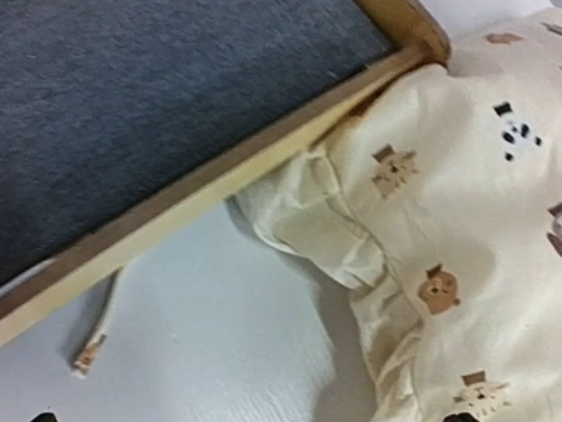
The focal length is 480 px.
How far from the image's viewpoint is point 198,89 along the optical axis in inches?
10.21

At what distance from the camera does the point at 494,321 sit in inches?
8.58

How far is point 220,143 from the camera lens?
25.3cm

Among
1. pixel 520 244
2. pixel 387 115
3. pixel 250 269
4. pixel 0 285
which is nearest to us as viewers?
pixel 0 285

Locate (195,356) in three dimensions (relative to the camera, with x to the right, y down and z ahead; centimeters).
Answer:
(-5.2, 9.0, 28.2)

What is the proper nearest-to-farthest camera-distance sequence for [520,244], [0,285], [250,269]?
[0,285], [520,244], [250,269]

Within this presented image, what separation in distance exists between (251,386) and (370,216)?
0.13 metres

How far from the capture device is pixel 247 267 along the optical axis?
309mm

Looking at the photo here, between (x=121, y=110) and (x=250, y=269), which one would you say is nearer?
(x=121, y=110)

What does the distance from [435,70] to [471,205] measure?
3.16 inches

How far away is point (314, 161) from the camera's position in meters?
0.29

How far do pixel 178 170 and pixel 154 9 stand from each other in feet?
0.36

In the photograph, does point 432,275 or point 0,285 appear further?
point 432,275

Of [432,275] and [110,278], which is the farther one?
[110,278]

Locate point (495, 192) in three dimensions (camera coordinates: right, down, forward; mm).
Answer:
(113, -9, 234)

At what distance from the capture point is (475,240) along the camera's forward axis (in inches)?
9.08

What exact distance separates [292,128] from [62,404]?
210mm

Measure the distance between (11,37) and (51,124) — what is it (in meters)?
0.07

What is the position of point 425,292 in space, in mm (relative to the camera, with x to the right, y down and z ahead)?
(77, 43, 245)

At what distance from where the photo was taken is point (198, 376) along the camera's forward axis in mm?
279

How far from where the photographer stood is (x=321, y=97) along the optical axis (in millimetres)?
255

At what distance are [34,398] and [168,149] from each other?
0.562 feet

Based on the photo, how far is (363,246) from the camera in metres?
0.28
